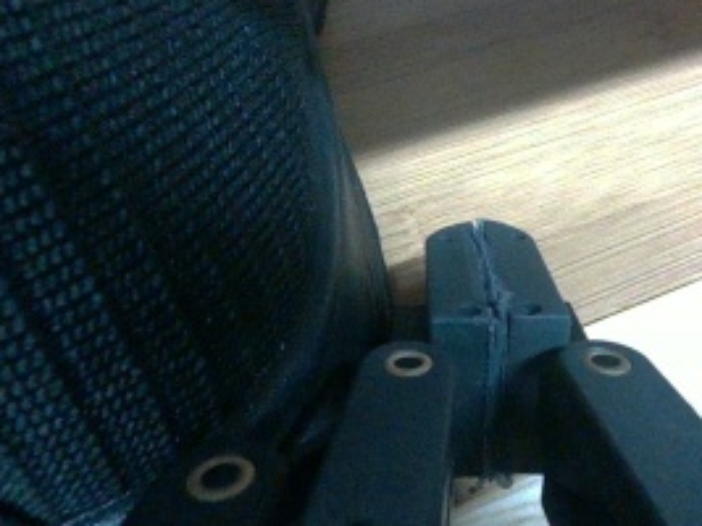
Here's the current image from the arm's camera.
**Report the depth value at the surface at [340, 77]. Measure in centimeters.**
15.6

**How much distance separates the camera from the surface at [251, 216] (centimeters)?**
6.7

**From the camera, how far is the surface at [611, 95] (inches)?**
5.6

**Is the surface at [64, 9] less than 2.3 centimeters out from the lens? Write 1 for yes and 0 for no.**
0

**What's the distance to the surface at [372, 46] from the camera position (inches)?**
6.4

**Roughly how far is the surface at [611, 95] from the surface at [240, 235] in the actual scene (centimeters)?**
11.7

